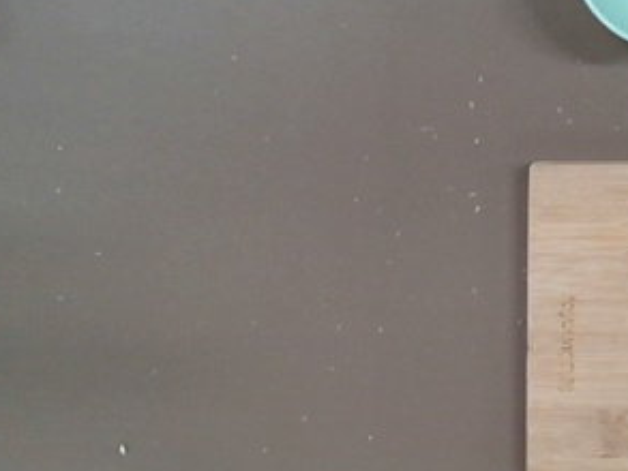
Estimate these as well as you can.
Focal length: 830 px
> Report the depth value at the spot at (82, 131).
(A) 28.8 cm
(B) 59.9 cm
(B) 59.9 cm
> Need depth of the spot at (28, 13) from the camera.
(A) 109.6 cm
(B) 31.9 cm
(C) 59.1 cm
(C) 59.1 cm
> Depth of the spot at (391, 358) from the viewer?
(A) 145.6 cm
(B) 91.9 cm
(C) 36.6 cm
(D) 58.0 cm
(D) 58.0 cm
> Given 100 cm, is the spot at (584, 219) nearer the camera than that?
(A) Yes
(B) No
(A) Yes
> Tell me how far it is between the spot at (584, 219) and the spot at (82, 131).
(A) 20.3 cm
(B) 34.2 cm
(B) 34.2 cm
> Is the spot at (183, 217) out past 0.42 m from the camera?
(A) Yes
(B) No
(A) Yes
